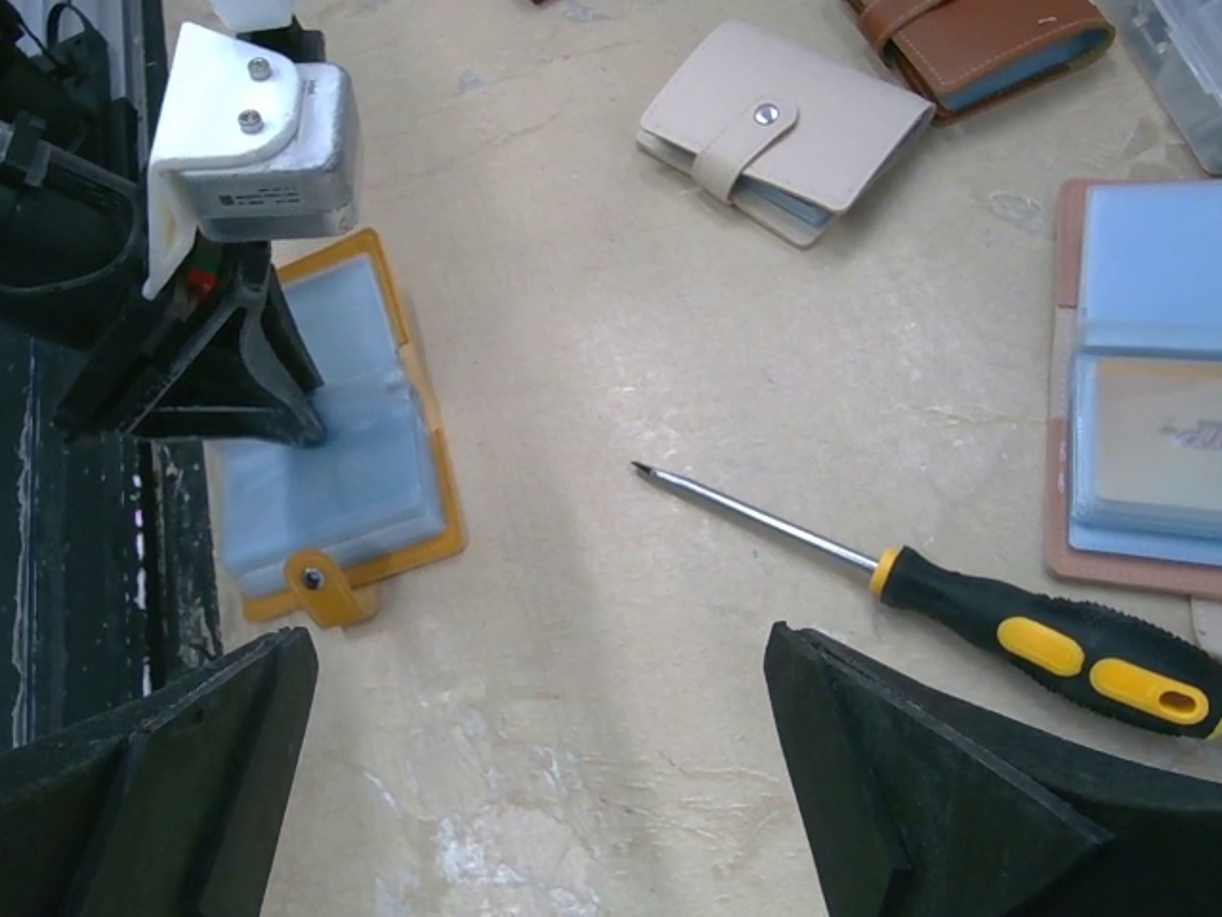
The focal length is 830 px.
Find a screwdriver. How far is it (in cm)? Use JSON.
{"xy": [1095, 654], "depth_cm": 24.1}
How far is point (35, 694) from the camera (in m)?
0.370
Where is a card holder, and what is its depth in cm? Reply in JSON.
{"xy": [781, 125], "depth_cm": 34.4}
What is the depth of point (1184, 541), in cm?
26.2
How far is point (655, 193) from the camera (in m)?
0.382
